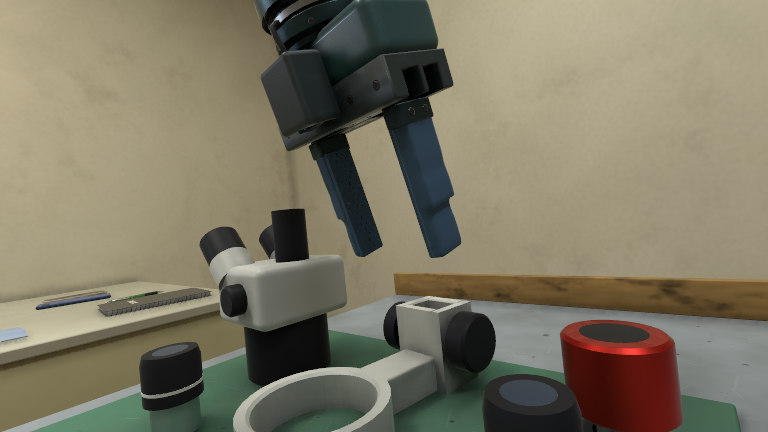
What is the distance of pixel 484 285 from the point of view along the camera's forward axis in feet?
1.806

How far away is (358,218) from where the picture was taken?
246 millimetres

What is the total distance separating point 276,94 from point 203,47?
192.6 centimetres

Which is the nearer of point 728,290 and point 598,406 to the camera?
point 598,406

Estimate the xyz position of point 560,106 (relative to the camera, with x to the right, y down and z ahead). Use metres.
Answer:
(0.560, -0.347, 1.127)

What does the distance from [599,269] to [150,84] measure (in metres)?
1.892

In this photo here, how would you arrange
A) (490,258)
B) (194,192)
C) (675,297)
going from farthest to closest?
1. (194,192)
2. (490,258)
3. (675,297)

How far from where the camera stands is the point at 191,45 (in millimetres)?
1702

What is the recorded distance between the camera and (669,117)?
37.60 inches

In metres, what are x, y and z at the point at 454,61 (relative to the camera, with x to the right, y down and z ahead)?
(0.270, -0.591, 1.359)

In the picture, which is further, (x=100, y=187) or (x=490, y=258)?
(x=100, y=187)

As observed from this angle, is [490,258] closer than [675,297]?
No

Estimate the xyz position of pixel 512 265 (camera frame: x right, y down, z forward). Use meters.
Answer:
(0.453, 0.174, 1.252)

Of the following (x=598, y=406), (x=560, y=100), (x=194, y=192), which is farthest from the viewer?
(x=194, y=192)

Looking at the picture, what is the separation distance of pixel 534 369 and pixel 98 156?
170.1 cm

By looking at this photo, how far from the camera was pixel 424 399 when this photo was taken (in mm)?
256

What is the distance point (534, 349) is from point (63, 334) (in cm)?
75.7

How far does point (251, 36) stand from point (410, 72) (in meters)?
2.132

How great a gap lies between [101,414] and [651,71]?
1.306 metres

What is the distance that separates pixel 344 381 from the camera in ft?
0.837

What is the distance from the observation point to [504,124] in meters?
1.246

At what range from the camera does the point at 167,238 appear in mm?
1552

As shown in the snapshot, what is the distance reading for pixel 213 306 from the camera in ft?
2.563
